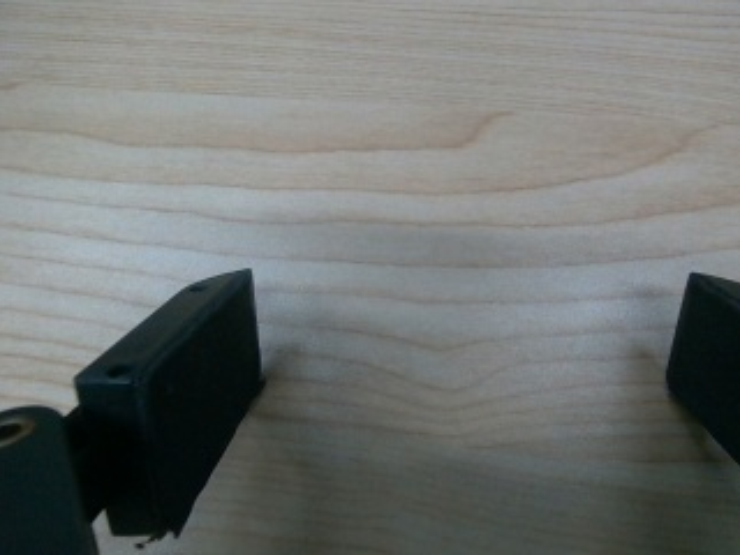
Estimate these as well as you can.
What's the range from the camera to the spot at pixel x=401, y=509?
[1] 2.4cm
[2] 9.1cm
[3] 17.7cm
[4] 4.6cm
Answer: 2
distance from camera to the spot at pixel x=12, y=468?
[1] 5.5cm
[2] 11.2cm
[3] 2.7cm
[4] 1.3cm
Answer: 1
Depth estimate for the spot at pixel x=625, y=149, please.
[1] 12.3cm
[2] 5.6cm
Answer: 1
camera to the spot at pixel x=514, y=248 distance pls
[1] 23.5cm
[2] 11.3cm
Answer: 2
If I'm looking through this camera, how far away is the spot at pixel x=378, y=70?
[1] 23.7cm
[2] 14.2cm
Answer: 2
Where along the depth axis is the spot at pixel x=331, y=89, counting from the camera?
[1] 23.1cm
[2] 14.0cm
Answer: 2
Could you tell me how far apart the spot at pixel x=378, y=70 and the spot at pixel x=401, y=509 really are?
[1] 17.3cm
[2] 11.3cm
[3] 26.5cm
[4] 7.3cm
Answer: 2
What distance separates the spot at pixel x=627, y=306 from the camera?
[1] 22.2cm
[2] 47.4cm
[3] 4.9cm
[4] 10.4cm
Answer: 4
